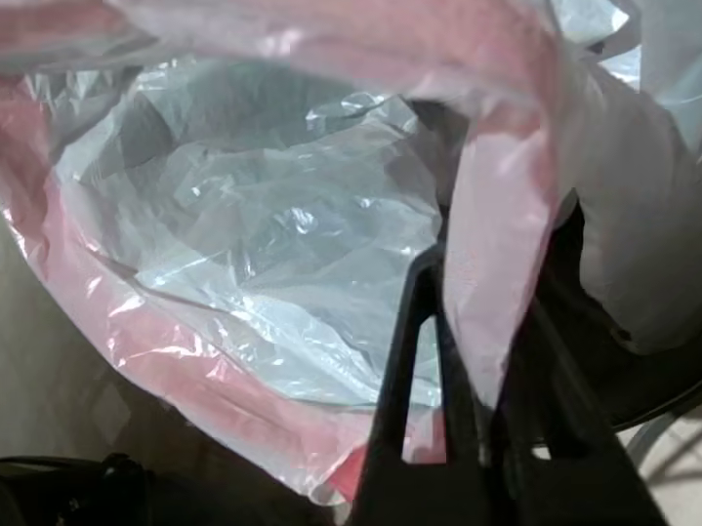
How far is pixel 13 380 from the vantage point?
990 mm

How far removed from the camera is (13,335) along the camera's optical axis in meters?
1.003

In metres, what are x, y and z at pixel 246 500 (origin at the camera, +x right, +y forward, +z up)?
(-0.103, 0.631, -0.236)

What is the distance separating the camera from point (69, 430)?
854mm

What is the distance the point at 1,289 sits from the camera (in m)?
1.041

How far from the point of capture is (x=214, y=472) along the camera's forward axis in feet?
2.178

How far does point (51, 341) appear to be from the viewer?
3.006 feet

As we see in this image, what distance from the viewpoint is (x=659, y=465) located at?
40.4 cm

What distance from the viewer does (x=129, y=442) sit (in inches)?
30.13

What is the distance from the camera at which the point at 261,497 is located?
2.029 feet
